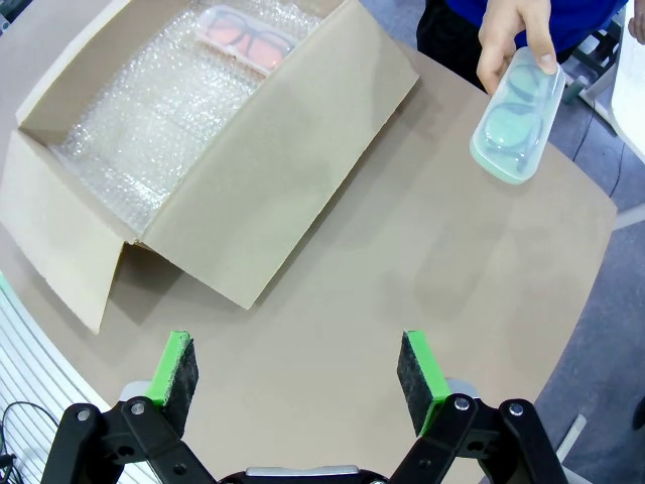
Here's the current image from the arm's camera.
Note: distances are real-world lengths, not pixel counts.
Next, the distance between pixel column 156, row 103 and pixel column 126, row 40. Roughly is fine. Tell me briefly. Around 4 inches.
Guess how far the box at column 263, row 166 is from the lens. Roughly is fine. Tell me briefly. Maybe 13 inches.
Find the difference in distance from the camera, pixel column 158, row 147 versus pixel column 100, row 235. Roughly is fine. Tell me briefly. Approximately 4 inches.
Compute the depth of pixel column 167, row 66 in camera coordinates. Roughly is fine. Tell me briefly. Approximately 16 inches.
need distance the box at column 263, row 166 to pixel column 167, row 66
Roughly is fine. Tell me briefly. Approximately 10 inches.
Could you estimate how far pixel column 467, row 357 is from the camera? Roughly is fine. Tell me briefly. Approximately 14 inches.
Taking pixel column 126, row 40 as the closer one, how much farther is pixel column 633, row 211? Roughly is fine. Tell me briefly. Close to 11 inches.
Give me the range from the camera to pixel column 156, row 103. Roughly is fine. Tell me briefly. Somewhere near 16 inches.
